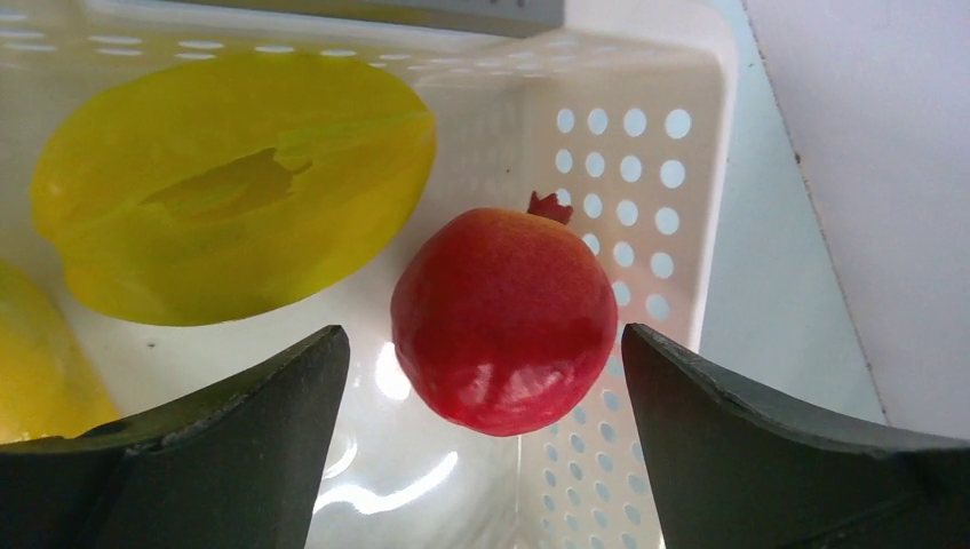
* **the yellow star fruit depth value:** 10.3 cm
* **the red pomegranate depth value:** 13.8 cm
* **the basket depth value:** 16.0 cm
* **the yellow star fruit at (235,184)–the basket at (641,149) distance:** 12.0 cm
* **the red pomegranate_width:** 6.9 cm
